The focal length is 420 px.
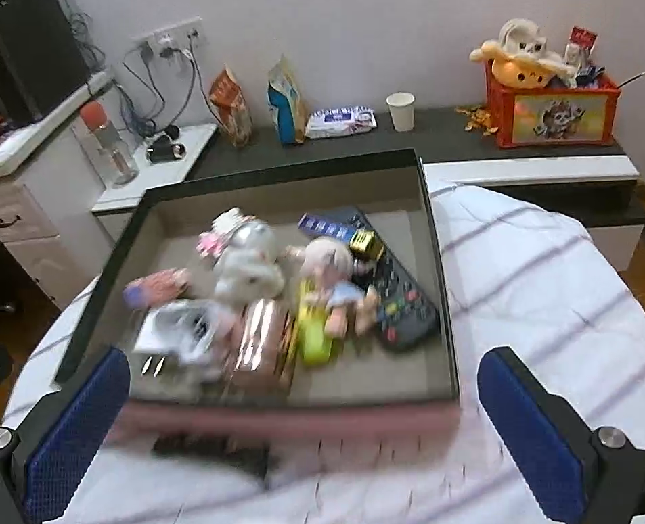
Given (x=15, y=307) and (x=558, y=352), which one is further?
(x=15, y=307)

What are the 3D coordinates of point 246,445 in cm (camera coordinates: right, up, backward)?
(-4.9, -12.3, -25.5)

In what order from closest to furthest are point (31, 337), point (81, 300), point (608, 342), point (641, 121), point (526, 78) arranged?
1. point (608, 342)
2. point (81, 300)
3. point (526, 78)
4. point (641, 121)
5. point (31, 337)

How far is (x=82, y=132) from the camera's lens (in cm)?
100.9

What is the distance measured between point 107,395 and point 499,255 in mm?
306

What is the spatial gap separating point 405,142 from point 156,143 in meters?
0.72

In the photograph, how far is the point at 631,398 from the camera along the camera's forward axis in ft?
0.70

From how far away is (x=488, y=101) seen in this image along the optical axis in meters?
1.00

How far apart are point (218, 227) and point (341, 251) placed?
0.14 metres

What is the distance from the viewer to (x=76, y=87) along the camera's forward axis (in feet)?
3.33

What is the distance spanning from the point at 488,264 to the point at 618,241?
2.817 ft

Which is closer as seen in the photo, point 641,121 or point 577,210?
point 577,210

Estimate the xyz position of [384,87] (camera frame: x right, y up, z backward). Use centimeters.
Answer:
(17.9, 49.1, -110.3)

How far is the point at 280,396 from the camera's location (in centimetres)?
27.8

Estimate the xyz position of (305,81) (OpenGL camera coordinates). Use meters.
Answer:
(-0.045, 0.516, -1.119)

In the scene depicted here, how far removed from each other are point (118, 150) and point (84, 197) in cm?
17.0

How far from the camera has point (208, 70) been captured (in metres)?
1.12

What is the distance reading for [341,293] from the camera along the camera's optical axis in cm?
28.9

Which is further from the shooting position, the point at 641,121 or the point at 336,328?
the point at 641,121

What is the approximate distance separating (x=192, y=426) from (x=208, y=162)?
3.314 ft

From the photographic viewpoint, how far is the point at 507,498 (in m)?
0.20

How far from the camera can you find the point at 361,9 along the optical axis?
0.94 metres

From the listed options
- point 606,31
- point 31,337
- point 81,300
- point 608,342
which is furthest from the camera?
point 31,337
